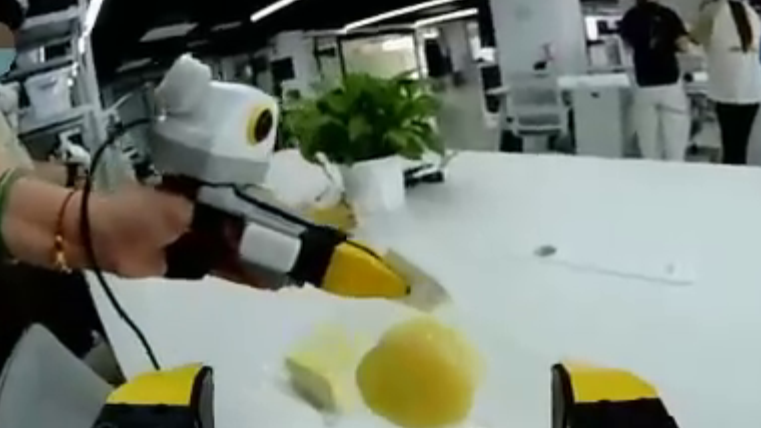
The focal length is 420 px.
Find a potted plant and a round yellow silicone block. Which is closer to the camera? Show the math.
Potted plant: pixel (371, 123), depth ≈ 89.8 cm
Round yellow silicone block: pixel (421, 377), depth ≈ 23.0 cm
Compare the depths: 23.0 < 89.8
Answer: round yellow silicone block
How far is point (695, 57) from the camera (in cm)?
209.4
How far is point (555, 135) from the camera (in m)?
3.266
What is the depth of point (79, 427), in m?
0.280
